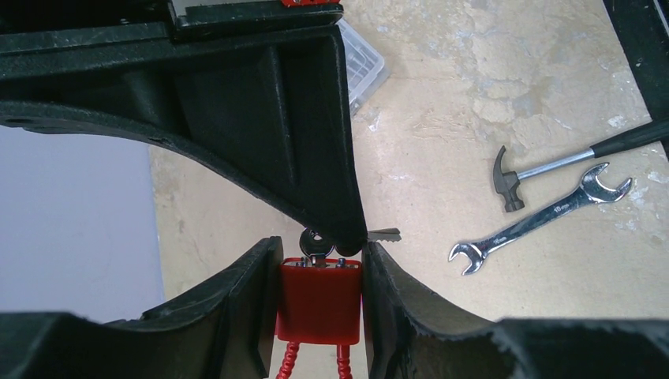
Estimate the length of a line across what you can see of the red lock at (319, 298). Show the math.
Real span ≈ 3.2 cm
Opposite edges: (317, 344), (321, 261)
Apparent span = sqrt((321 - 317)^2 + (344 - 261)^2) = 83 px
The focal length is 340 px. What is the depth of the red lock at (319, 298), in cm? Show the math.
Distance from the camera = focal length * real span / apparent span = 340 * 3.2 / 83 = 13.1 cm
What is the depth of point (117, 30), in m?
0.085
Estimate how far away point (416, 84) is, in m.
0.397
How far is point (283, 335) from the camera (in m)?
0.133
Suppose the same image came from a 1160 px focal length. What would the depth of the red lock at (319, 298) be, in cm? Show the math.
Distance from the camera = focal length * real span / apparent span = 1160 * 3.2 / 83 = 44.7 cm
